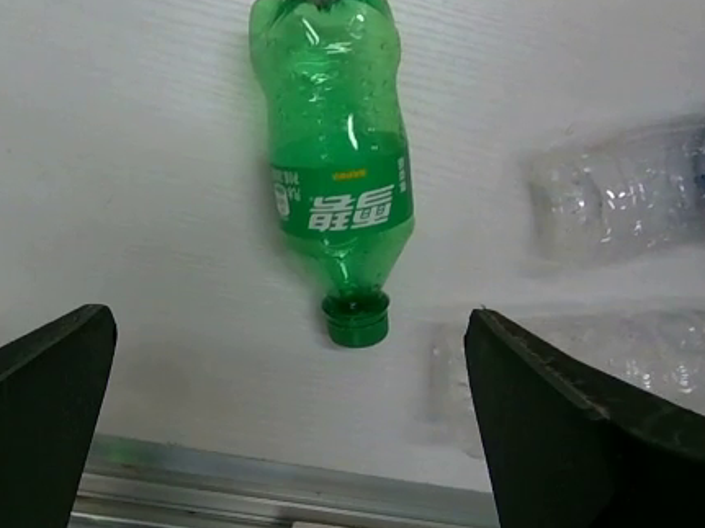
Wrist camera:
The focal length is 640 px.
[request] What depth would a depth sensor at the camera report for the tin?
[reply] I'd need a view that shows the tin, and this one doesn't.
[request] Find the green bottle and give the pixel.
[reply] (336, 187)
